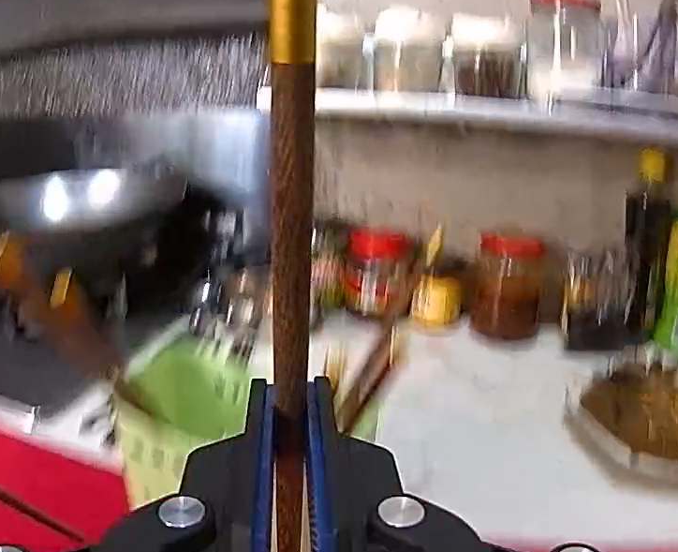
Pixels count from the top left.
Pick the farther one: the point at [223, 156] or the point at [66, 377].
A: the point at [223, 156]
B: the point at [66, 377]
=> A
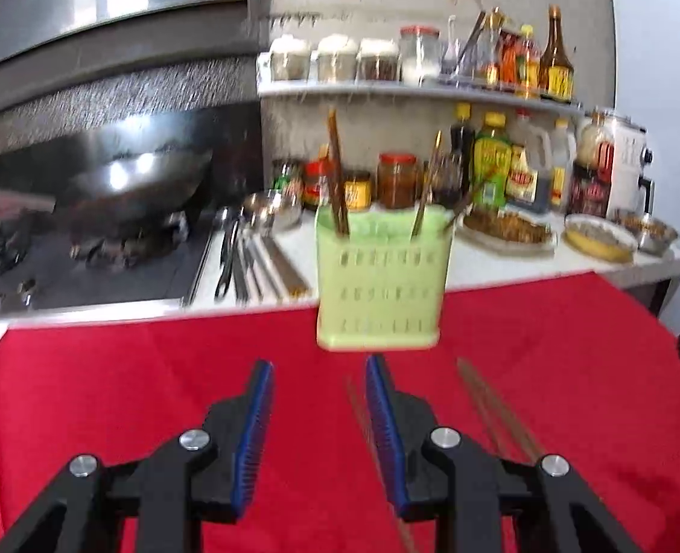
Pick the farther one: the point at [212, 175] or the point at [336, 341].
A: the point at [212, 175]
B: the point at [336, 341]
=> A
